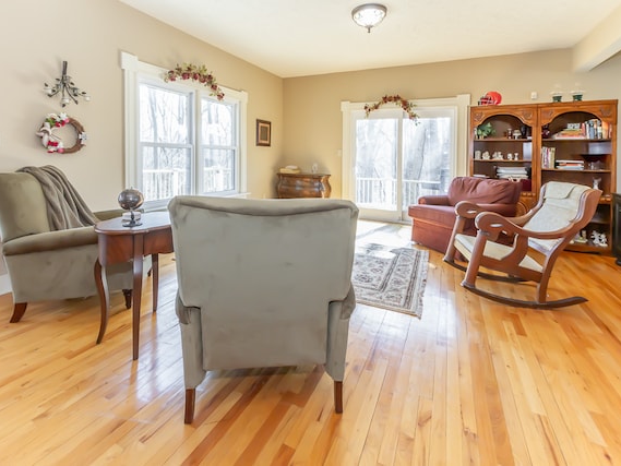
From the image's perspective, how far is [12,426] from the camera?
146 cm

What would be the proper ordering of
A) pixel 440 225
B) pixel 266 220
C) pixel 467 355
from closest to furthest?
pixel 266 220 < pixel 467 355 < pixel 440 225

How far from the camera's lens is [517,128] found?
5.44 m

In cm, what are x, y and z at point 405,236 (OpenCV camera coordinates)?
(139, 5, 551)

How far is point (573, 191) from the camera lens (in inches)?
126

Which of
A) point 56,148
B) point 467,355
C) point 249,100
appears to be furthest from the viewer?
point 249,100

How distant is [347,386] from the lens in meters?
1.82

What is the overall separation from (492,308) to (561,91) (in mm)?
4021

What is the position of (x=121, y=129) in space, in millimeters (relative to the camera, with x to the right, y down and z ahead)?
(-1987, -1089, 3817)

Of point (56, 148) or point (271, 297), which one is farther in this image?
point (56, 148)

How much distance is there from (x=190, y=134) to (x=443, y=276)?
3.56 meters

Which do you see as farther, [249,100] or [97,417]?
[249,100]

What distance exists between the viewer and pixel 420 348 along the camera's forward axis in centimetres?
224

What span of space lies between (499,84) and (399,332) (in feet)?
15.4

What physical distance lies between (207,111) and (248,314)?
442cm

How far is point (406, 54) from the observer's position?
549cm

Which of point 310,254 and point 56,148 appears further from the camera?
point 56,148

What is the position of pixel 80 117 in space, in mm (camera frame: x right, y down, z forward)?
(-2169, -1088, 3403)

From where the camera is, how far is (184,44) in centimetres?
455

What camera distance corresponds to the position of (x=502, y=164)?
18.0ft

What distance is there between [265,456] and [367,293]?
1936 mm

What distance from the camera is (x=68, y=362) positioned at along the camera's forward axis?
1944 millimetres

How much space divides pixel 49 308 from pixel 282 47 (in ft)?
14.2
